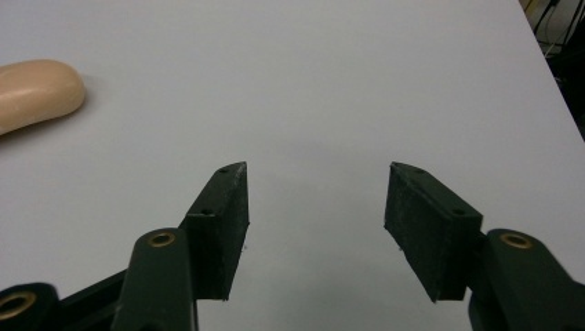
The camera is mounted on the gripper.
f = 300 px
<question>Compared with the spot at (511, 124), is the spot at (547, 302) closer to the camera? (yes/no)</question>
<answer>yes</answer>
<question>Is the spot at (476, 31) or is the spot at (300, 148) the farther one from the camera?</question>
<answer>spot at (476, 31)</answer>
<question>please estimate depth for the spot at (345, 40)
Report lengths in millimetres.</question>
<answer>260</answer>
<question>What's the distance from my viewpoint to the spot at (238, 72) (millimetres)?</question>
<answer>229</answer>
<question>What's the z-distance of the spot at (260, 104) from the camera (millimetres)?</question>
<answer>206</answer>
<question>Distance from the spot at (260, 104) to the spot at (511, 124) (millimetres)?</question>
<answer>167</answer>
